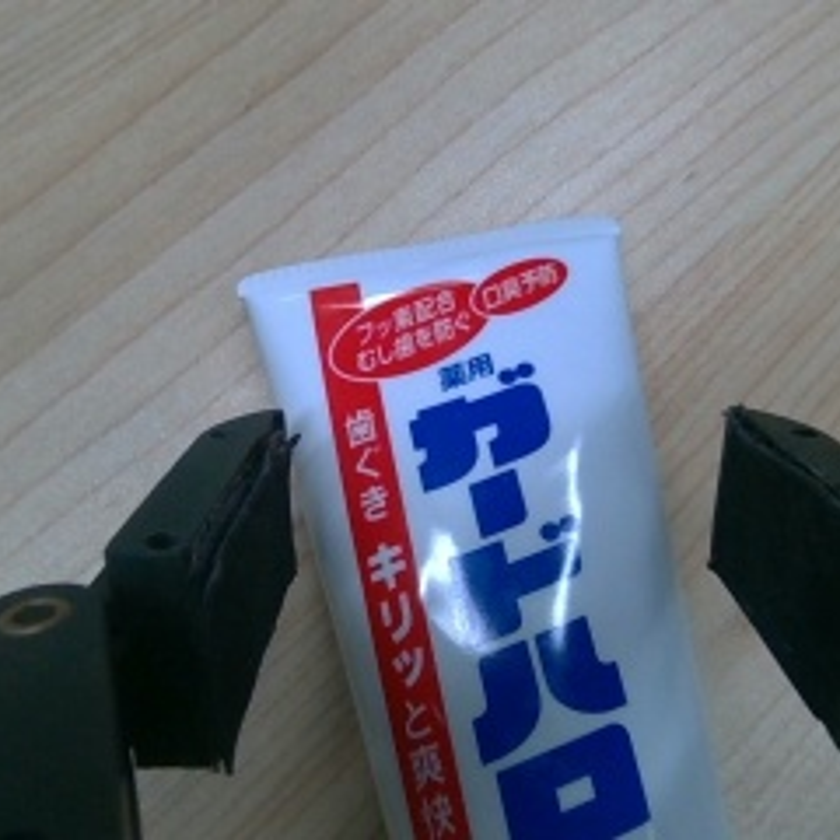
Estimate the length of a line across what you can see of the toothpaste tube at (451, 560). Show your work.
Actual size: about 4.8 cm
Edge pixels: (327, 582), (661, 523)
Size in pixels = sqrt((661 - 327)^2 + (582 - 523)^2) = 339 px
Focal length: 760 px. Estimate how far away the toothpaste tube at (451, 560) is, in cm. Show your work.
Depth = focal length * actual size / size in pixels = 760 * 4.8 / 339 = 10.8 cm
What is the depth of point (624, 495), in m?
0.11
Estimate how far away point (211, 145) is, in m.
0.13
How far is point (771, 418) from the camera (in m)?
0.09
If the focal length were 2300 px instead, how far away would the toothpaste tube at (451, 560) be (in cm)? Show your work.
Depth = focal length * actual size / size in pixels = 2300 * 4.8 / 339 = 32.6 cm
